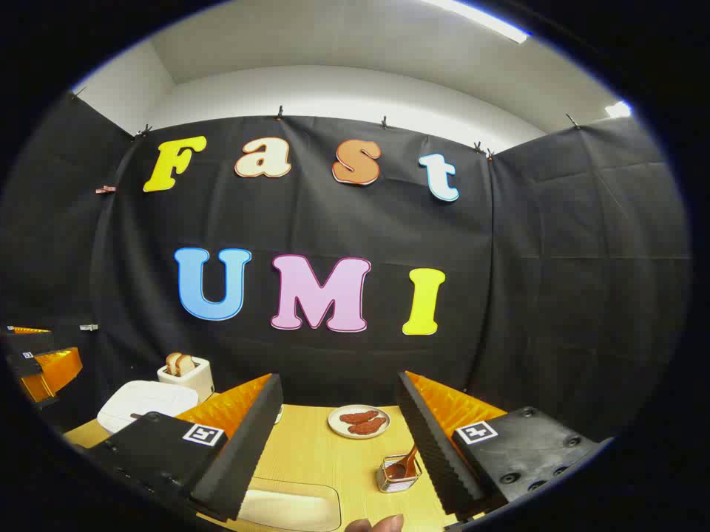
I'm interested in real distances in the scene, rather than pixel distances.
As the crow flies, pixel (x=214, y=366) to pixel (x=407, y=291) is 85.3 cm.
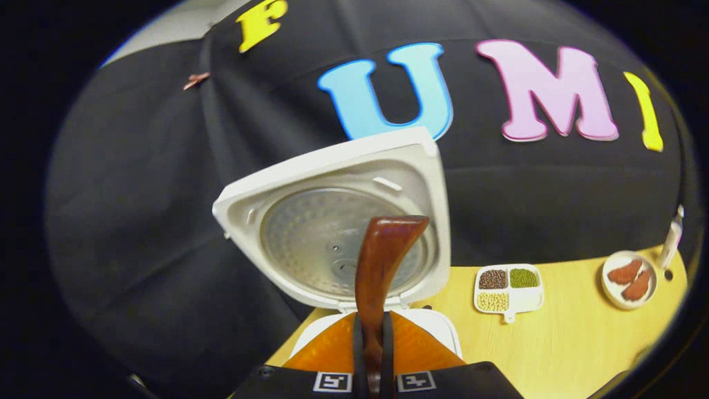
As the crow flies, the glossy brown wooden spoon at (x=379, y=266) to pixel (x=523, y=243) is 59.8 cm.
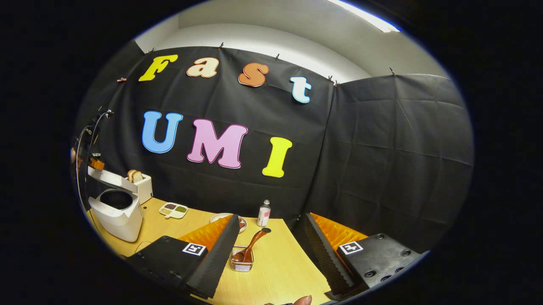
As the crow flies, pixel (x=302, y=153) to the leaning wooden spoon at (x=250, y=248) is 80.1 cm.
